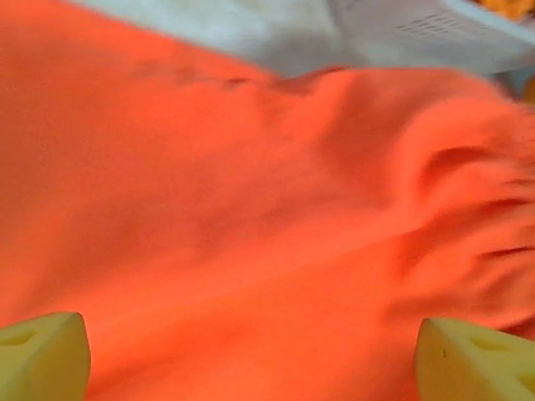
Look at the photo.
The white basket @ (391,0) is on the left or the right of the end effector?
right
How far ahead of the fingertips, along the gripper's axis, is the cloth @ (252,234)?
about 12.5 cm
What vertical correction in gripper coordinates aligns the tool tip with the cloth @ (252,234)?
down: 6.3 cm
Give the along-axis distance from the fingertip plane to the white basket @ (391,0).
about 32.5 cm
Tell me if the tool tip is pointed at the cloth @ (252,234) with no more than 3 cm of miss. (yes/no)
no
